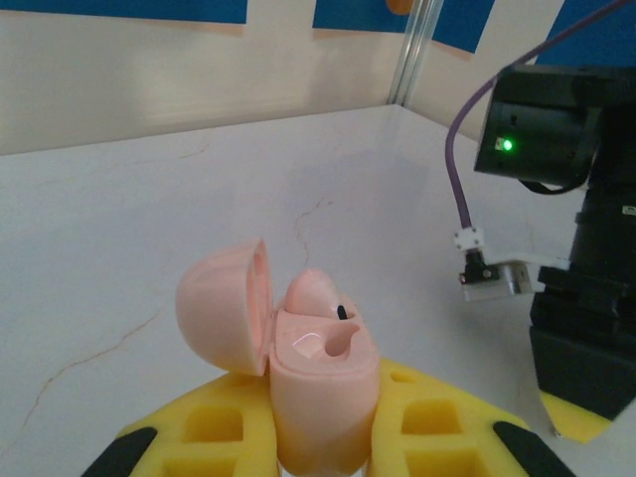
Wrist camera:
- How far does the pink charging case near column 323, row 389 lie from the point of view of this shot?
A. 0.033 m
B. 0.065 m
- B
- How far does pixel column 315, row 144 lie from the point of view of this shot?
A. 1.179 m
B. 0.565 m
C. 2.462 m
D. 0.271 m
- B
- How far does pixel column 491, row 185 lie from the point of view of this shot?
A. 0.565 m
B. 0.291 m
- A
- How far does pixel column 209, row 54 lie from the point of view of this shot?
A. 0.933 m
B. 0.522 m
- B
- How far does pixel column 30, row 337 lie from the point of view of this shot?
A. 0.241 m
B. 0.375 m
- A
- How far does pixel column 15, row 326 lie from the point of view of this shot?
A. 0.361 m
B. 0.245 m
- B
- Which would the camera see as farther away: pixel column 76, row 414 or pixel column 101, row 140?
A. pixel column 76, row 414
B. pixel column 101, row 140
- B
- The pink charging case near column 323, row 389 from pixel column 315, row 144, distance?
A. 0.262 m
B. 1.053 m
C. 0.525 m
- C
